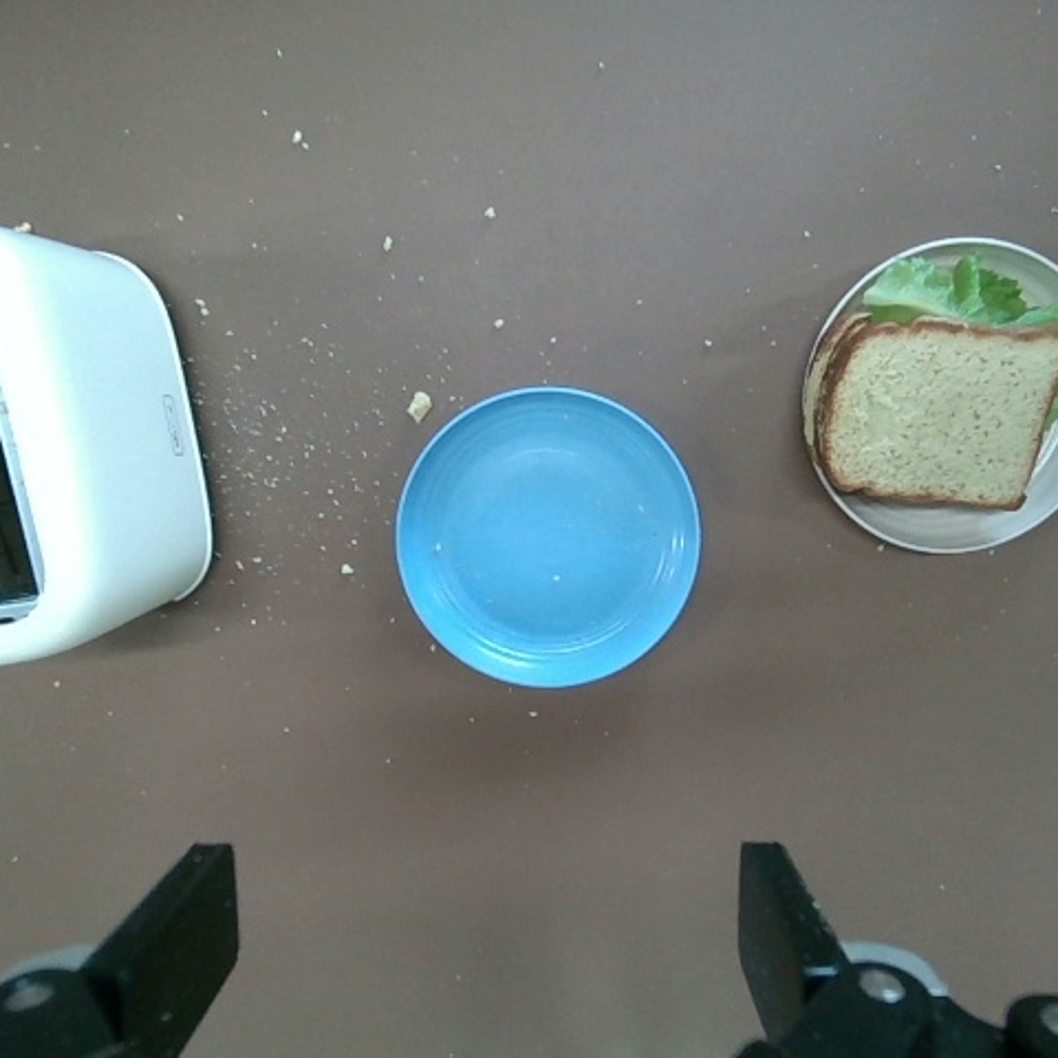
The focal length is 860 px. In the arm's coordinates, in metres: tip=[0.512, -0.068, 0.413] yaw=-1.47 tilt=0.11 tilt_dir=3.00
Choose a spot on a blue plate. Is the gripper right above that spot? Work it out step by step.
Blue plate: at (549, 516)
Where the gripper would land: (545, 512)
Gap right in the picture ≈ 0.003 m
Gap up in the picture ≈ -0.003 m
Picture right, in the arm's axes = (cos(yaw), sin(yaw)) = (cos(-1.47), sin(-1.47)) = (0.101, -0.995)
Picture up, in the arm's axes = (-sin(yaw), cos(yaw)) = (0.995, 0.101)
Move = gap right × picture right + gap up × picture up = 0.003 × (0.101, -0.995) + (-0.003) × (0.995, 0.101) = (-0.003, -0.003) m
Goal = tip + move = (0.512, -0.068) + (-0.003, -0.003) = (0.509, -0.071) m
Length of the move = √((-0.003)² + (-0.003)²) = 0.004 m
Lined up (within 0.02 m)? 0.004 < 0.02, so yes
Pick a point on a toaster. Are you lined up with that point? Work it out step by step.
Toaster: at (20, 501)
Where the gripper would land: (545, 512)
Gap right in the picture ≈ -0.252 m
Gap up in the picture ≈ 0.037 m
Picture right, in the arm's axes = (cos(yaw), sin(yaw)) = (cos(-1.47), sin(-1.47)) = (0.101, -0.995)
Picture up, in the arm's axes = (-sin(yaw), cos(yaw)) = (0.995, 0.101)
Move = gap right × picture right + gap up × picture up = -0.252 × (0.101, -0.995) + 0.037 × (0.995, 0.101) = (0.011, 0.254) m
Goal = tip + move = (0.512, -0.068) + (0.011, 0.254) = (0.523, 0.186) m
Length of the move = √(0.011² + 0.254²) = 0.254 m
Lined up (within 0.02 m)? 0.254 ≥ 0.02, so no
